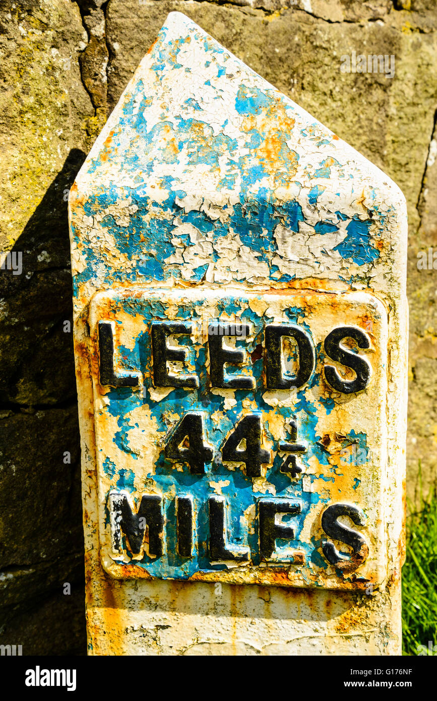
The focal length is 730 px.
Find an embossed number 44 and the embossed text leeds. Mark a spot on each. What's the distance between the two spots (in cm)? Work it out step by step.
Embossed number 44: pixel (231, 449), depth ≈ 67.1 cm
Embossed text leeds: pixel (237, 358), depth ≈ 66.1 cm
Difference across the image ≈ 8.4 cm
Depth difference = 67.1 - 66.1 = 1.0 cm
Total distance = √(difference across the image² + depth difference²) = √(8.4² + 1.0²) = 8.5 cm
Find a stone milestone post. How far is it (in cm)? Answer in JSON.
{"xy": [236, 371], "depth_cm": 66.7}
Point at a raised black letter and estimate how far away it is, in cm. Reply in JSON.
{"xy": [347, 359], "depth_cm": 65.2}
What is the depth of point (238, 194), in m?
0.65
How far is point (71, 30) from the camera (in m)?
0.81
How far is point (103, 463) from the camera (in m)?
0.69
